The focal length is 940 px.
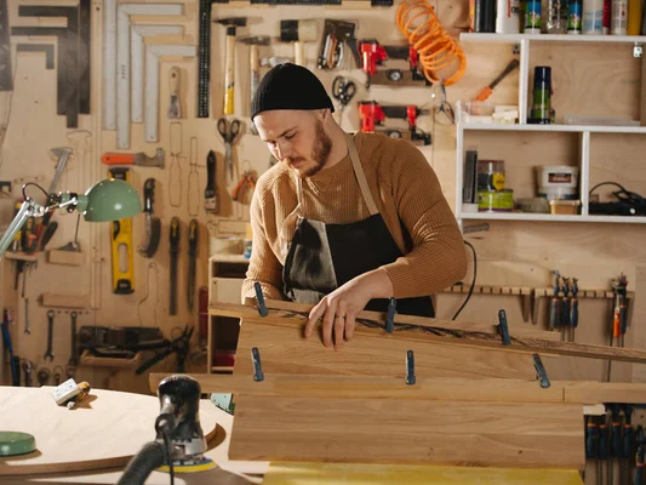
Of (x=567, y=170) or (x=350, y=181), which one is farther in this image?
(x=567, y=170)

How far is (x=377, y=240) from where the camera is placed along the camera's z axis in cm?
278

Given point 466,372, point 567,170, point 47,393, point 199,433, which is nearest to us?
point 199,433

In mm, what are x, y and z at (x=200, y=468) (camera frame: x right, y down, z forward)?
(-262, 483, 2000)

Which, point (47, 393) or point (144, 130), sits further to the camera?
point (144, 130)

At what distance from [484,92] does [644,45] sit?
79 centimetres

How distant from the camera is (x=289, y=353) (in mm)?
2261

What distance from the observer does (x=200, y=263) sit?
5.12 metres

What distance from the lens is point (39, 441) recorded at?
219 cm

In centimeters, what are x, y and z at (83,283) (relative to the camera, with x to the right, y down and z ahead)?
(-133, 23, 518)

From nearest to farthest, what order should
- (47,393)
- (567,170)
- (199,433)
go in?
(199,433) → (47,393) → (567,170)

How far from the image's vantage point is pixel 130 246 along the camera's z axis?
202 inches

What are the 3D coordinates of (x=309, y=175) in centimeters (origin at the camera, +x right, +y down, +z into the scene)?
(-4, -20, 284)

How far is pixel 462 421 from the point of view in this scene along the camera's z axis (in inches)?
77.5

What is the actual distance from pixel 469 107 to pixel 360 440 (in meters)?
3.07

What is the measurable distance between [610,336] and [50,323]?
3003 mm

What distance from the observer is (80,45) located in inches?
200

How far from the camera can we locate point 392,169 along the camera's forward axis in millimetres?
2760

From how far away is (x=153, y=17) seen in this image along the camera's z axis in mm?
5012

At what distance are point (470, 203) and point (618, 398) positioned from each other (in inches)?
106

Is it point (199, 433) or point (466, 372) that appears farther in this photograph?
point (466, 372)

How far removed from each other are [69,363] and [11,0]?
2017 millimetres

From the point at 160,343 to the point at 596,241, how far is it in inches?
92.7
